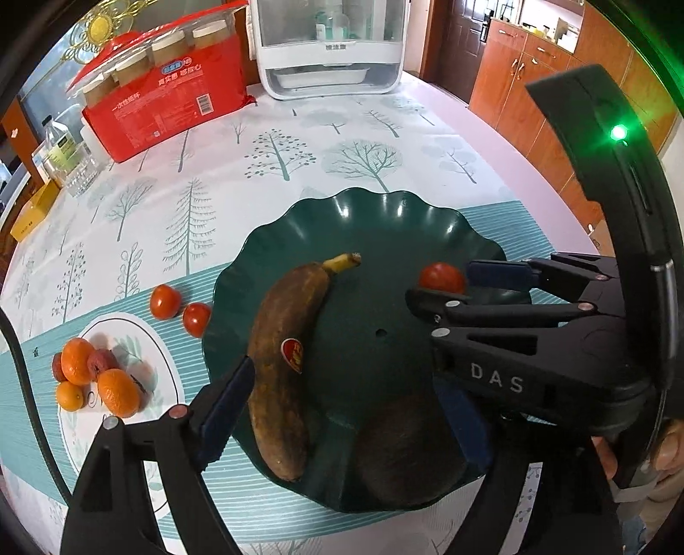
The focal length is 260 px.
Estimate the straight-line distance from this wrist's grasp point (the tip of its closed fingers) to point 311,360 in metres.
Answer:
0.046

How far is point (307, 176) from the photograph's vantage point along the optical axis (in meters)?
0.266

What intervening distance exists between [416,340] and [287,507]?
150 mm

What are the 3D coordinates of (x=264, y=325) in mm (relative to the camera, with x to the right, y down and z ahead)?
(-45, 21, 150)

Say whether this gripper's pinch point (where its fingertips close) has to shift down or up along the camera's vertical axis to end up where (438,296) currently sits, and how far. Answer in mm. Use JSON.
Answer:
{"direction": "up", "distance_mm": 31}

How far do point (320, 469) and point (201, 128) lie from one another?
0.491 metres

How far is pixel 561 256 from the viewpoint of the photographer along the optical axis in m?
0.125

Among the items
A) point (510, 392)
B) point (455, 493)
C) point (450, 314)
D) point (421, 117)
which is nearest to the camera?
point (510, 392)

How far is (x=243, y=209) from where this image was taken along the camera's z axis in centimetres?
24.4

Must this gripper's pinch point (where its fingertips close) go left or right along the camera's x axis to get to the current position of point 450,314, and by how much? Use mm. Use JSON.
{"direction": "right", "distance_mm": 49}

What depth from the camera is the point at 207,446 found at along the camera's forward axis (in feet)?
0.209

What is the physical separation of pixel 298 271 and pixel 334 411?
95 mm

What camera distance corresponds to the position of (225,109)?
1.150ft

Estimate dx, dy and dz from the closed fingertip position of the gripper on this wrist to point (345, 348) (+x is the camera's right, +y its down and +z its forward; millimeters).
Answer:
(3, 5, 44)

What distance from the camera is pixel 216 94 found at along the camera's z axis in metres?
0.314

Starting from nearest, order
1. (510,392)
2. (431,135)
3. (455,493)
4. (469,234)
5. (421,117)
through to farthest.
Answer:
(510,392) → (455,493) → (469,234) → (431,135) → (421,117)

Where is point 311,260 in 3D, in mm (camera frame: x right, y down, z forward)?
(-23, -23, 207)

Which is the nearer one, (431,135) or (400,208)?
(400,208)

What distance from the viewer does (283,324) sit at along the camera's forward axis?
0.150 m

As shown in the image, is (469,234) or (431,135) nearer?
(469,234)

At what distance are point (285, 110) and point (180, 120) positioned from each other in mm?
188

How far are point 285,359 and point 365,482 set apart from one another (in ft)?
0.292

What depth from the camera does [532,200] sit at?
26.4 cm

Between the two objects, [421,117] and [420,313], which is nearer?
[420,313]

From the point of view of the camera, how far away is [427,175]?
27.0 centimetres

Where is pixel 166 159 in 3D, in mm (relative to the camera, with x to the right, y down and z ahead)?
(-269, -201, 303)

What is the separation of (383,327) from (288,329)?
68 mm
